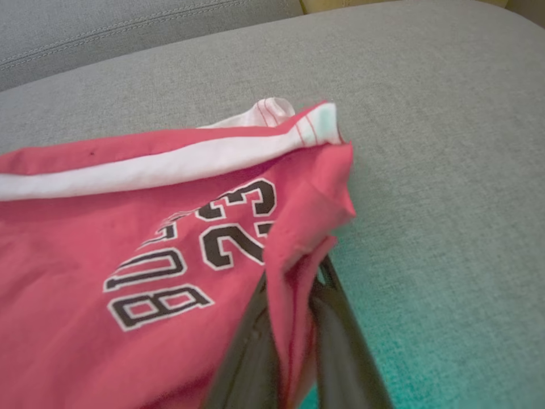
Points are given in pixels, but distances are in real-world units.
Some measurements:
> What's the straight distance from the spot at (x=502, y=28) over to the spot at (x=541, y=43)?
3.1 cm.
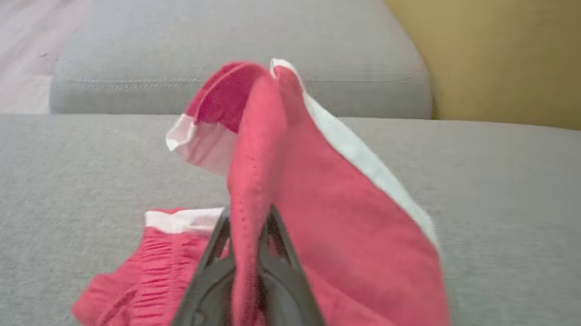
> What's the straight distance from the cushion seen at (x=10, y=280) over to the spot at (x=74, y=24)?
153.3 cm.
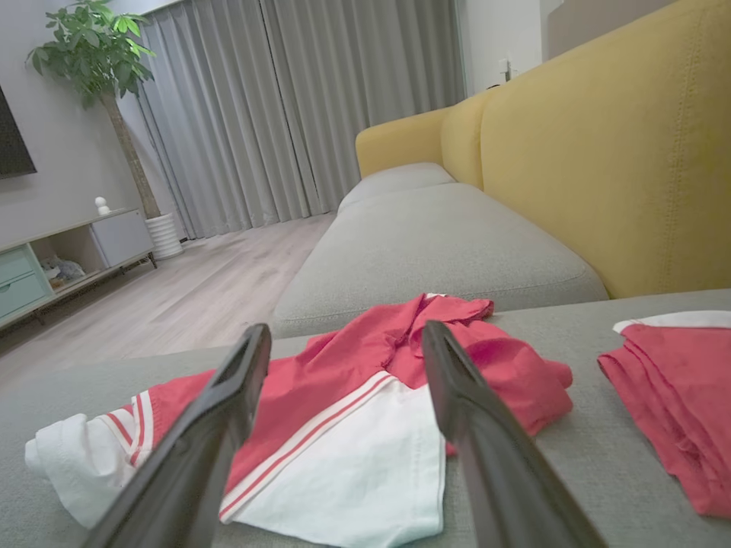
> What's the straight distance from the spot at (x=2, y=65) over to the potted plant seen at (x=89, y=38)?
60.1 cm.
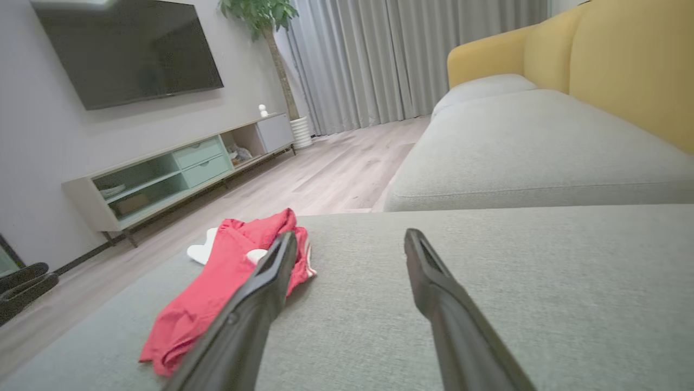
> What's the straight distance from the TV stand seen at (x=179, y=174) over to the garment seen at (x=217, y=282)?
207.1 cm.
